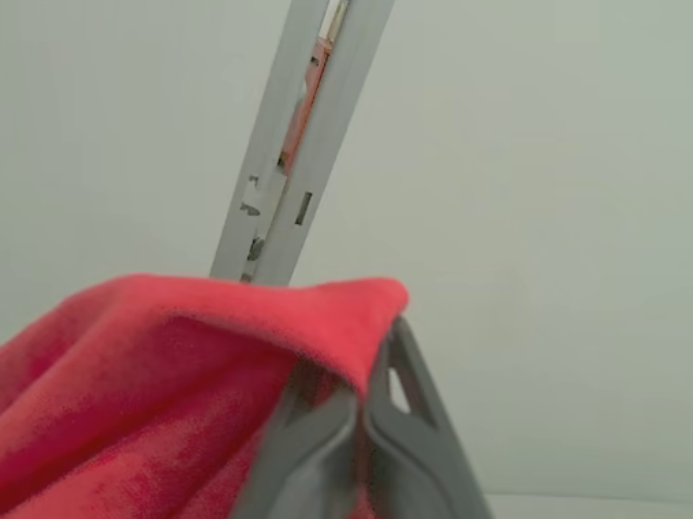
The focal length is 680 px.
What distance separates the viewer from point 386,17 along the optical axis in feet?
2.00

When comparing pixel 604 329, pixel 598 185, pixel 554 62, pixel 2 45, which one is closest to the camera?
pixel 2 45

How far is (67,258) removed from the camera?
61.5 cm

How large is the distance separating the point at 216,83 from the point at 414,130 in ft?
0.65

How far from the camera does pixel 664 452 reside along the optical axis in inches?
40.36

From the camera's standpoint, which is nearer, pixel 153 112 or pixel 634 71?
pixel 153 112

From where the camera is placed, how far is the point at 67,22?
1.726ft

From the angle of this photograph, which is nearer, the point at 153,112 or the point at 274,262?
the point at 153,112

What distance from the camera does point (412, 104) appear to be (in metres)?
0.65

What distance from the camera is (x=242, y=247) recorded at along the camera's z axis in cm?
67.0

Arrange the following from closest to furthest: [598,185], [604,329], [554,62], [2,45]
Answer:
[2,45]
[554,62]
[598,185]
[604,329]

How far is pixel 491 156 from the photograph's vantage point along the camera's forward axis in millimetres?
703

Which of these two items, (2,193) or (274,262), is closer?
(2,193)

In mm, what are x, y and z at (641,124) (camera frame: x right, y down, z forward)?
(324, -147, 741)

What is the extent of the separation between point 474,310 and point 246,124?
348 mm

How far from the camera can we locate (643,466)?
1.02m

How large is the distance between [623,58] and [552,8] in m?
0.10

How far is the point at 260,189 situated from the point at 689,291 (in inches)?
23.17

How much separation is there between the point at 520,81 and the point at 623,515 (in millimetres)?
413

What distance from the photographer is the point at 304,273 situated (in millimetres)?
696

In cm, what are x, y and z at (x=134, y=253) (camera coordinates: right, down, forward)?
(-20.0, -0.5, 63.2)

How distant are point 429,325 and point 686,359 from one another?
1.368 feet

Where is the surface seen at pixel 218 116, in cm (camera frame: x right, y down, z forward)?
(-11.5, -12.8, 60.2)
